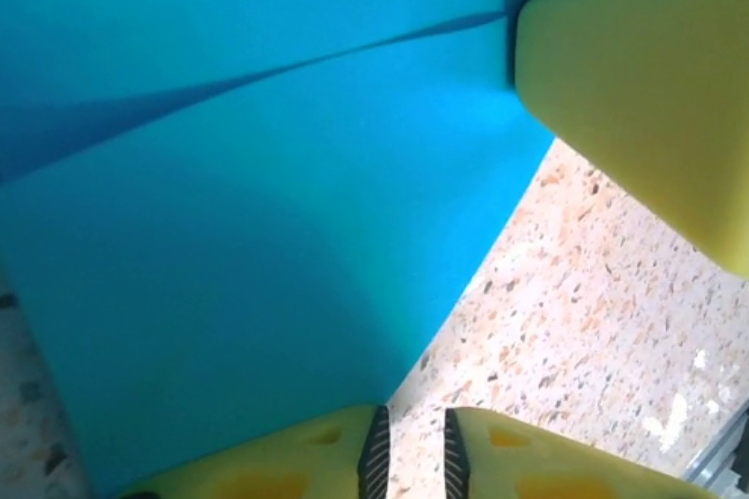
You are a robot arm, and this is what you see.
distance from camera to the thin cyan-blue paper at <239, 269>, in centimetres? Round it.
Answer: 7 cm
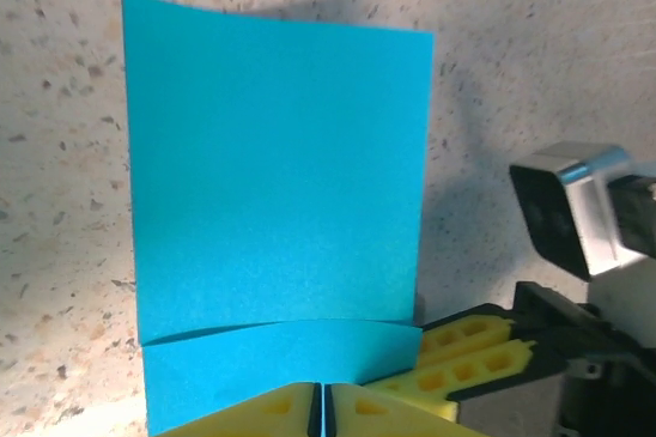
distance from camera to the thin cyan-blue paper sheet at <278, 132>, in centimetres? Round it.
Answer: 14 cm
